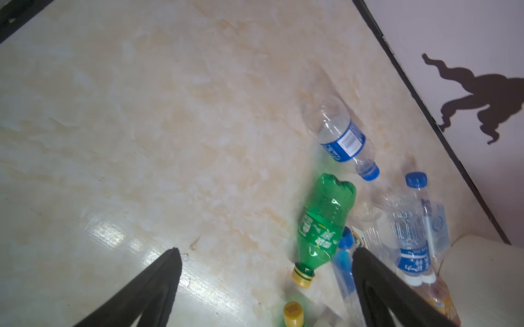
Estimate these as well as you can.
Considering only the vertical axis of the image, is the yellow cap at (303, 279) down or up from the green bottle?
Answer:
Down.
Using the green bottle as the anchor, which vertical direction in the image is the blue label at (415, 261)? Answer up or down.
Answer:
Down.
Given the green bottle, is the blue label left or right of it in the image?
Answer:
Right.
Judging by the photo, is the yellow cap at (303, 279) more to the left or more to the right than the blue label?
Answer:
Left.
